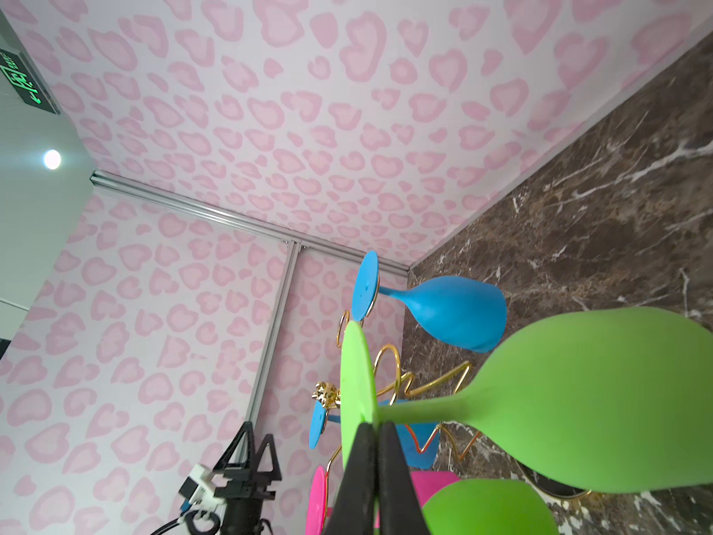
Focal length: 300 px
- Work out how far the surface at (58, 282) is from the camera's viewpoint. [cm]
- 78.9 centimeters.
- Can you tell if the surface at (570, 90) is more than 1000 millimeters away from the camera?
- No.
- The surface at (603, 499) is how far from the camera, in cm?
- 31.8 centimeters.
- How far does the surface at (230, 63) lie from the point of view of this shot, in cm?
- 53.4 centimeters.
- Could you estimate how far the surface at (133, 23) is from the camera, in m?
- 0.509 meters.
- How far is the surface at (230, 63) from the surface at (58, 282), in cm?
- 68.7 centimeters.
